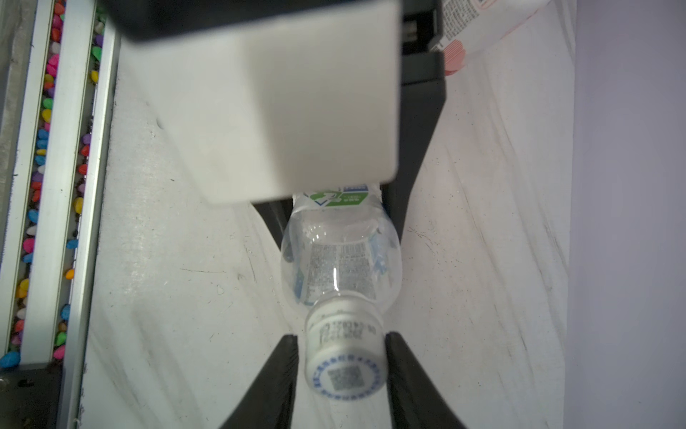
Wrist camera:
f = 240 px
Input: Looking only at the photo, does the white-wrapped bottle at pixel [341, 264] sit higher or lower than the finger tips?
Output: higher
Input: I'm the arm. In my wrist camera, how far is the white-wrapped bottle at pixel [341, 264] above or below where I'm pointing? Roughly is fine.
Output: 18 mm up
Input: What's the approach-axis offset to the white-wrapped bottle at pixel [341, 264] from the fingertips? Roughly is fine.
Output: 25 mm
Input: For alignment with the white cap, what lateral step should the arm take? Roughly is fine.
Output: 2 mm right
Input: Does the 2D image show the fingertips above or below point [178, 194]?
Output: below
